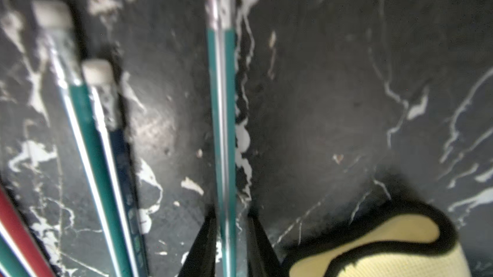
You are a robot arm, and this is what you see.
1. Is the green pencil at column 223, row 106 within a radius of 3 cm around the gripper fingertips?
No
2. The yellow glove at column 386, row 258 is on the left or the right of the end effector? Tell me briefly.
Right, that's it.
